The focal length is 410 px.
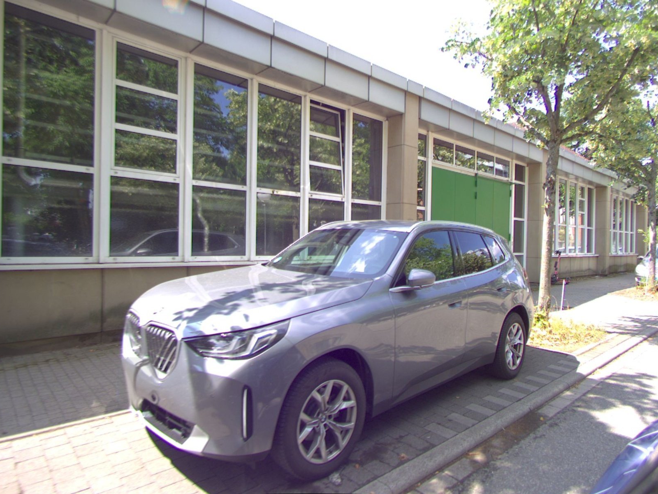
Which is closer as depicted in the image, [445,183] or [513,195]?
[445,183]

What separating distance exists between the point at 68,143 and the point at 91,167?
0.49m

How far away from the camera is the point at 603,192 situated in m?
19.5

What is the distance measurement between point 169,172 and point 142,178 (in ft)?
1.36

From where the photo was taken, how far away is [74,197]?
5.23 meters

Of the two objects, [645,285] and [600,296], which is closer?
[600,296]

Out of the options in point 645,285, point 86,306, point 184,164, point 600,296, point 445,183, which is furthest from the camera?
point 645,285

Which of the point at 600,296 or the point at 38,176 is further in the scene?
the point at 600,296

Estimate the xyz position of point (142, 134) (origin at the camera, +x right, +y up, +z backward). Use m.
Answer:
(-2.75, 1.60, -5.92)

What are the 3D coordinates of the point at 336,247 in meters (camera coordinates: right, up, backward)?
(0.07, 0.00, -3.76)

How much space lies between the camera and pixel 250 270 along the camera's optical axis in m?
3.72

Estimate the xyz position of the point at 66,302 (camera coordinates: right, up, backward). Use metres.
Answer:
(-3.30, -0.67, -5.02)

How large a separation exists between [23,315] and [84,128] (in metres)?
2.51

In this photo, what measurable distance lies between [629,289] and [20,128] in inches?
626

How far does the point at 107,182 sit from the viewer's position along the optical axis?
5441mm

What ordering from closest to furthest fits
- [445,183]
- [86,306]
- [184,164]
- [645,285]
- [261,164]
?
[86,306] → [184,164] → [261,164] → [445,183] → [645,285]

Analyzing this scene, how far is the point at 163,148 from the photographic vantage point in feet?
20.5

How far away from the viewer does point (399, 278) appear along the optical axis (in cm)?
321

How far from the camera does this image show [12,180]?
5033mm

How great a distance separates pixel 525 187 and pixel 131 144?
512 inches

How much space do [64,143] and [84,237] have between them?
1270mm

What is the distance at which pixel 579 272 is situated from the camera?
1761 centimetres

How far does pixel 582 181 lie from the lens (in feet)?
59.5
